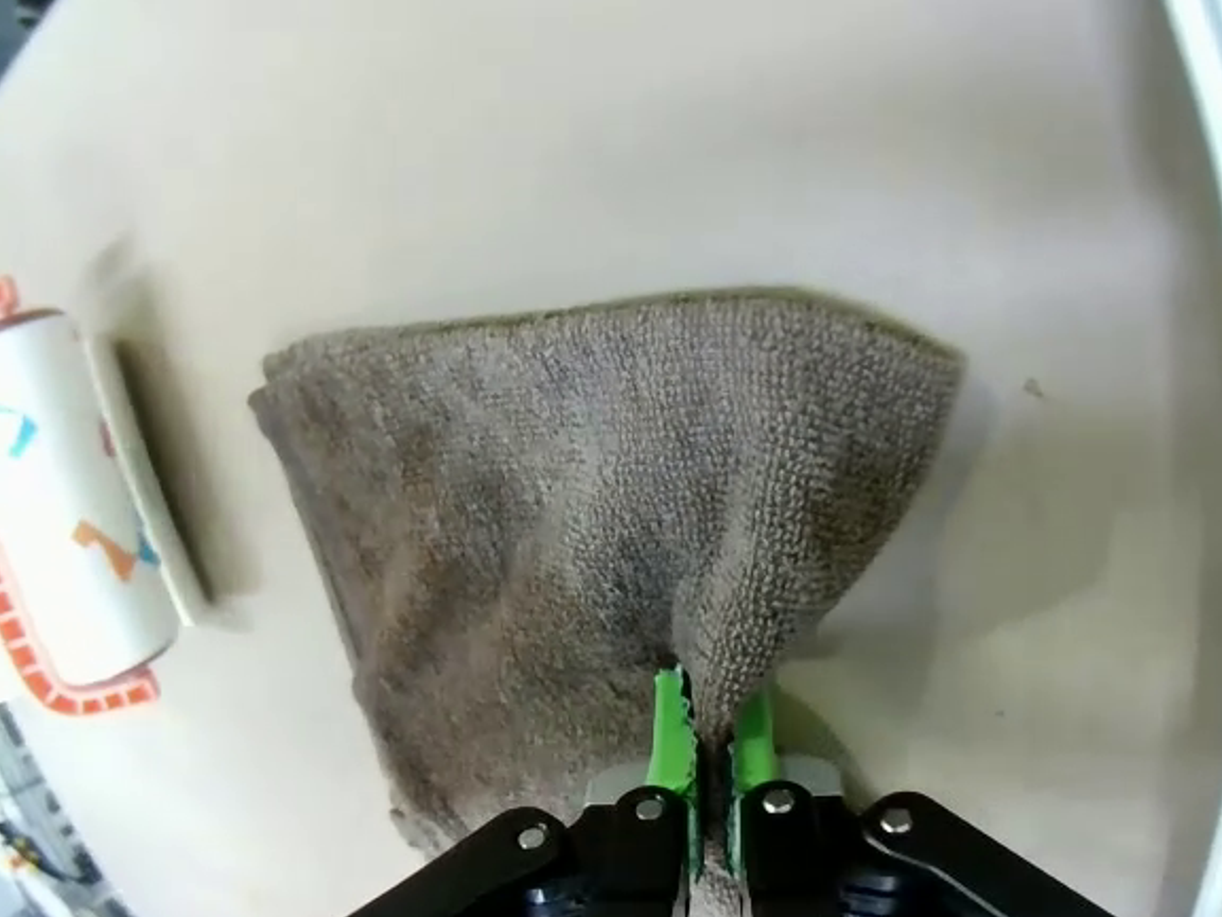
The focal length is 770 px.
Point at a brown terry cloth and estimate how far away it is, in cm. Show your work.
Pixel: (569, 497)
Edge pixels: (581, 309), (722, 743)
Apparent size = √((722 − 581)² + (743 − 309)²) = 456 px
Actual size ≈ 8.1 cm
Depth = focal length × actual size / apparent size = 770 × 8.1 / 456 = 13.7 cm
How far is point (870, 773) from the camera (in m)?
0.145
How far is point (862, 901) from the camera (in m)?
0.088
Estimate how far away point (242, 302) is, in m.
0.194
